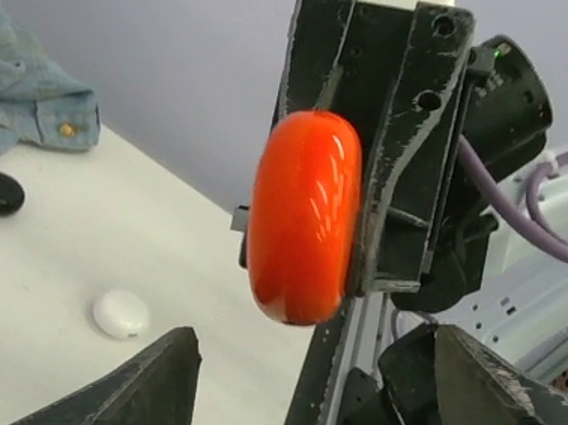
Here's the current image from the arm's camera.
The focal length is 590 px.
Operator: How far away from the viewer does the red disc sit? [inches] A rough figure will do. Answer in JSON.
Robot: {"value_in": 5}
